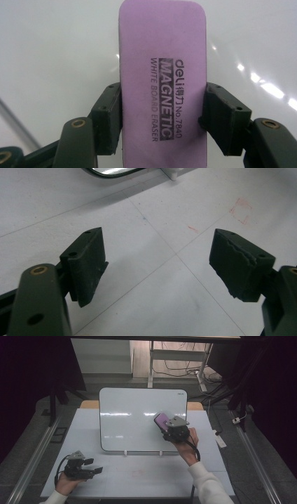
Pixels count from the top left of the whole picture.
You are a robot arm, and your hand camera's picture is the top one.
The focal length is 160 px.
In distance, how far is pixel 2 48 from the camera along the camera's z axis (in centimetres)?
19.5

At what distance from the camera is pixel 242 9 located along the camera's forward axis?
22.2 cm

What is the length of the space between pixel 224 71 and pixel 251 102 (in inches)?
2.11

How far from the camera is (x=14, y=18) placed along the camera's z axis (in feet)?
0.66

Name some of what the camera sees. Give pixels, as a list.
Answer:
- purple whiteboard eraser (163, 71)

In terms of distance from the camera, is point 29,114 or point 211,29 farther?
point 211,29

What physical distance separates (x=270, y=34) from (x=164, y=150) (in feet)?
0.75

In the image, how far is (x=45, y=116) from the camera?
0.618 ft

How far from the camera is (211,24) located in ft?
0.72

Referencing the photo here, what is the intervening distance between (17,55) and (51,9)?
7.1cm

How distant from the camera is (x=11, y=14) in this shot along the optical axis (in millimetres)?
202

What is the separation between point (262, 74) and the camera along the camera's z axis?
0.696 feet

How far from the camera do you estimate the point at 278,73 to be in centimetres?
21.3

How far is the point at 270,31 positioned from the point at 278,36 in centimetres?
1.4

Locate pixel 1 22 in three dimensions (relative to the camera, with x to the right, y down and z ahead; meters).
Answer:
(-0.184, -0.077, 0.200)

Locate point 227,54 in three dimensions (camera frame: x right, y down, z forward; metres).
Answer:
(0.106, -0.039, 0.214)
